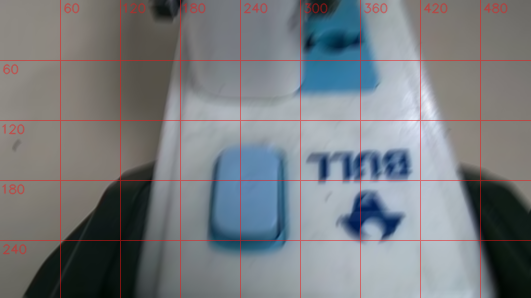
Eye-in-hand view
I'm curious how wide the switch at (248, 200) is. roughly 12 mm
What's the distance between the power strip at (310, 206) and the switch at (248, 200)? roughly 11 mm
